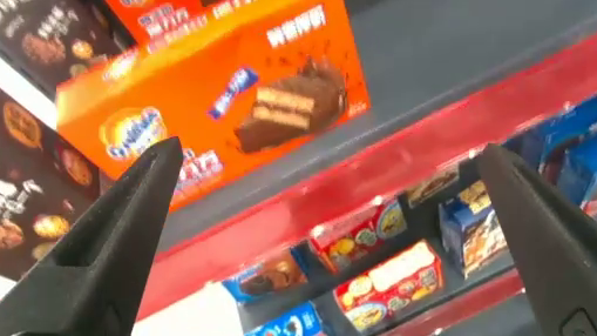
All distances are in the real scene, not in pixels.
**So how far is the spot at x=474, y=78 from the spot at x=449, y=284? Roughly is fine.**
41 centimetres

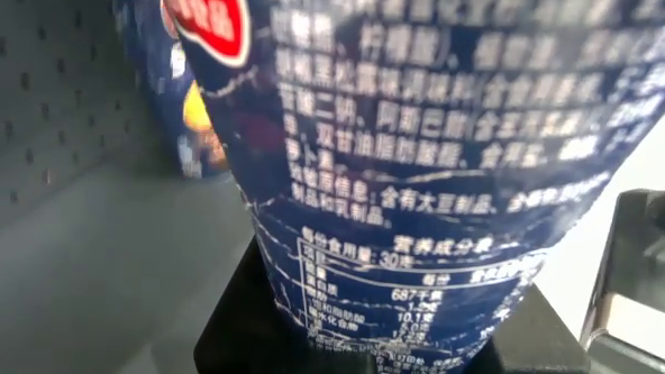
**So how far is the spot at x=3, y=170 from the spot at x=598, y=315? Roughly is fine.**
51 centimetres

